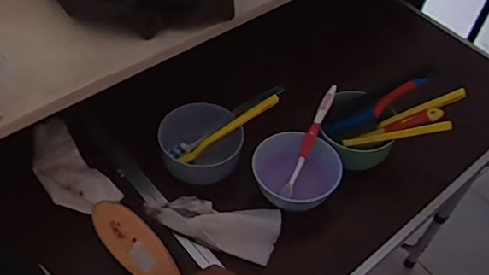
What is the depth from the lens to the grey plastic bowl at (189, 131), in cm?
68.2
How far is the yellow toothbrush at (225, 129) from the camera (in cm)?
68.3
